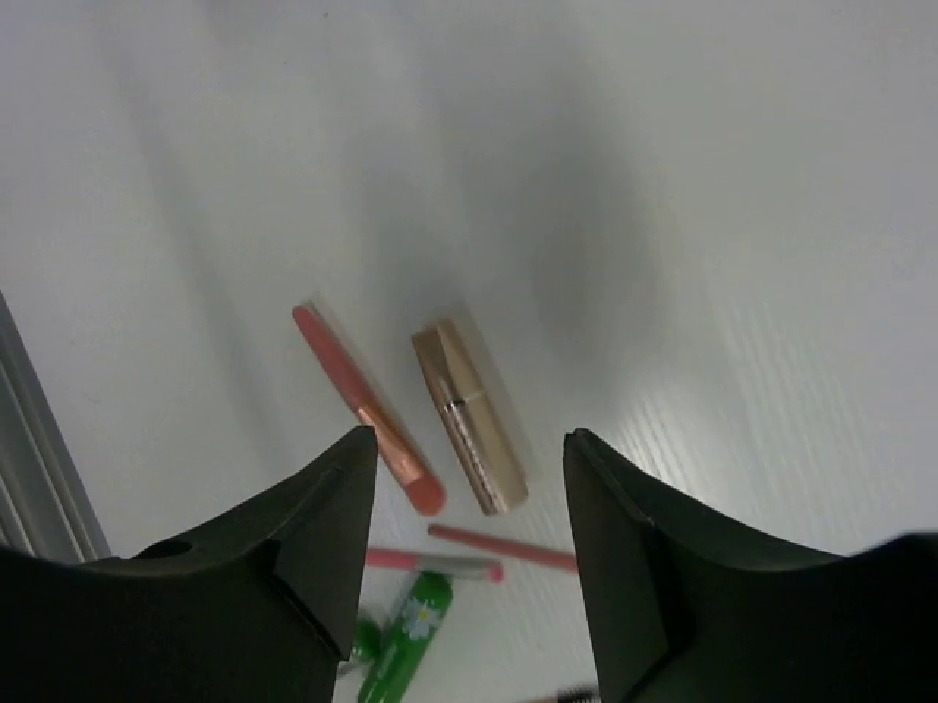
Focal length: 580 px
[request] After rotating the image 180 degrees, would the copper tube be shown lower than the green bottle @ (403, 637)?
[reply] Yes
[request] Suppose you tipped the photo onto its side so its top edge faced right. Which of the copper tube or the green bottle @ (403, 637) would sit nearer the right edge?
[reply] The copper tube
